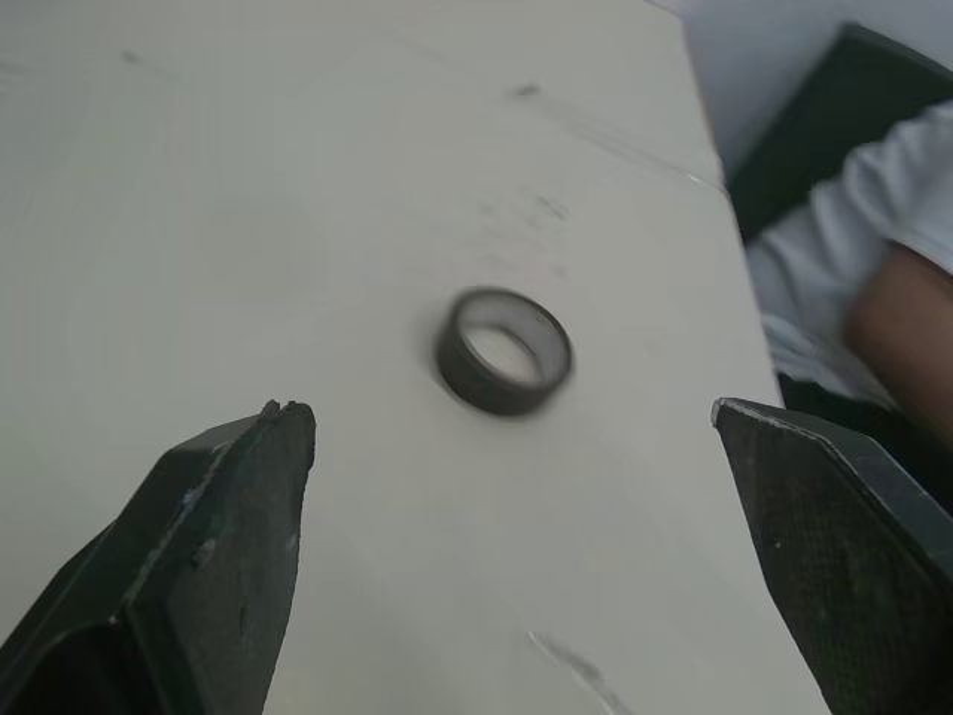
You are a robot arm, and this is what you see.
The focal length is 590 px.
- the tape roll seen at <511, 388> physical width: 4.8 cm
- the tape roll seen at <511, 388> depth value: 20.4 cm
